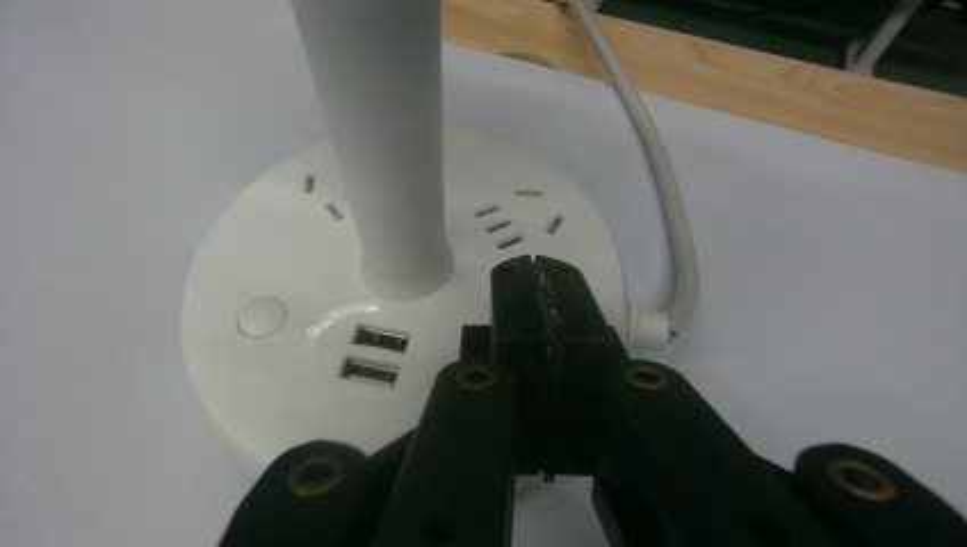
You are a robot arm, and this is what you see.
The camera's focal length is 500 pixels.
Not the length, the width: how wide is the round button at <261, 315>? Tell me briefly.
The width across the round button at <261, 315> works out to 1.2 cm.
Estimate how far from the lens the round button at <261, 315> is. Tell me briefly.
From where the picture was taken, the round button at <261, 315> is about 12.3 cm away.
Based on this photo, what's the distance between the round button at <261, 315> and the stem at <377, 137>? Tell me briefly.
The distance of the round button at <261, 315> from the stem at <377, 137> is about 6.1 cm.
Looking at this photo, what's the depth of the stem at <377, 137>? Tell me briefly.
Looking through the camera, the stem at <377, 137> is about 8.8 cm away.
